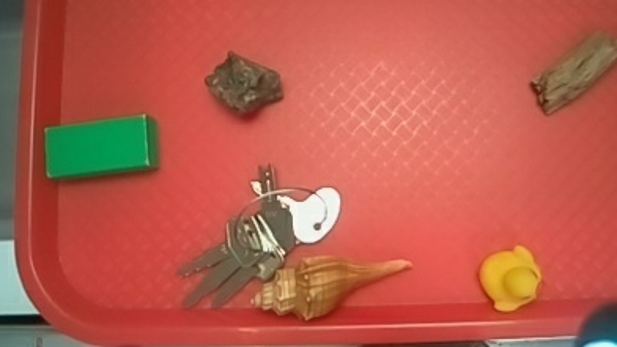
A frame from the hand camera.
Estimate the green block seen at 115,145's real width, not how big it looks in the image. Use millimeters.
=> 30 millimeters
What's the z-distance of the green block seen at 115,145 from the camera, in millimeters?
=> 282 millimeters
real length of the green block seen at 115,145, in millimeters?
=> 63 millimeters
